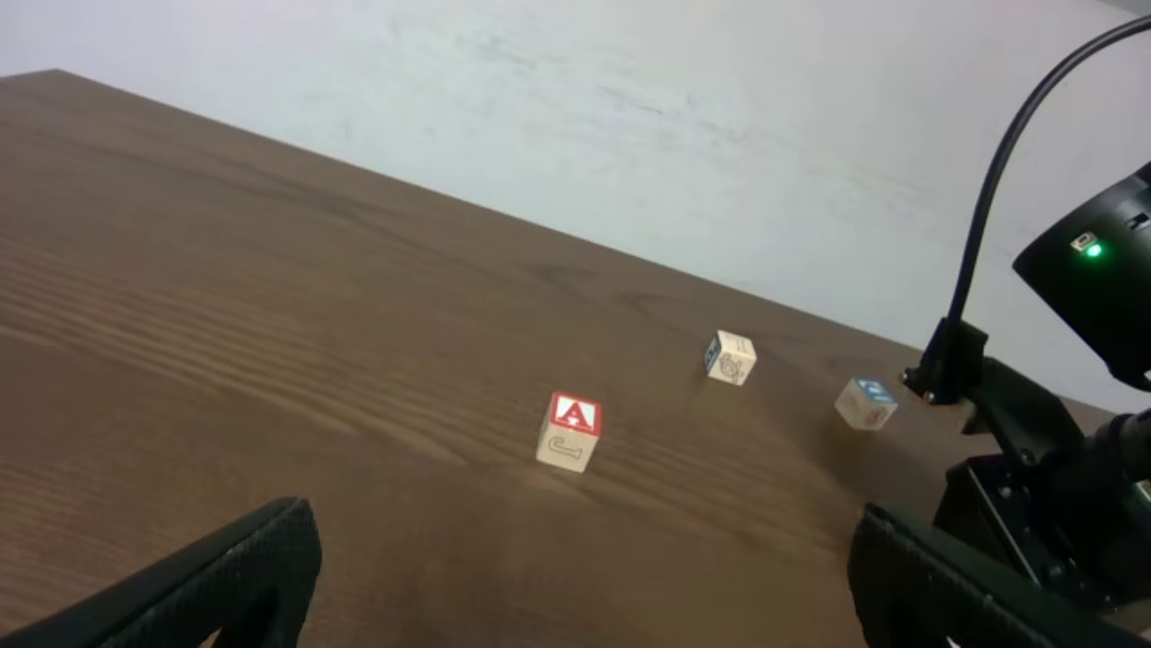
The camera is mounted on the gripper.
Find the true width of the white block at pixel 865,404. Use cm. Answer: Approximately 4 centimetres
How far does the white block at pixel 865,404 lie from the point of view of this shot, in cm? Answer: Approximately 46 centimetres
